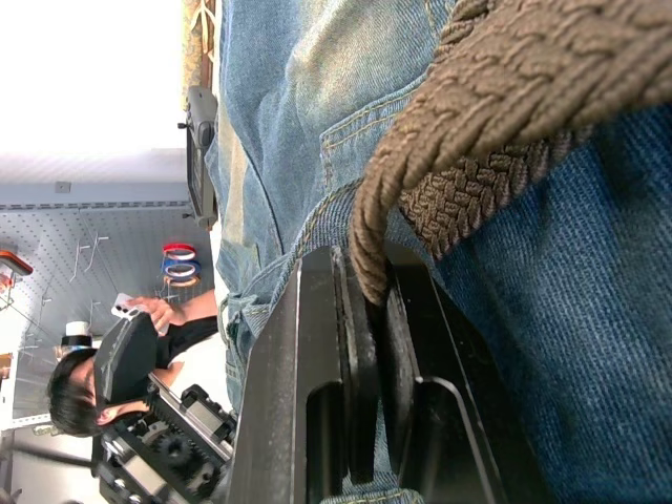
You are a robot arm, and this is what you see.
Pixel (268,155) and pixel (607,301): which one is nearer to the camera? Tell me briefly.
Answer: The nearer to the camera, of pixel (268,155) and pixel (607,301), is pixel (607,301).
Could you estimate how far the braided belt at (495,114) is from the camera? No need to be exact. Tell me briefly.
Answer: Relative to the camera, the braided belt at (495,114) sits at a depth of 6 centimetres.
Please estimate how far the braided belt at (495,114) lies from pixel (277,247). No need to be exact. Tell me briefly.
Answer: The braided belt at (495,114) and pixel (277,247) are 19 centimetres apart.
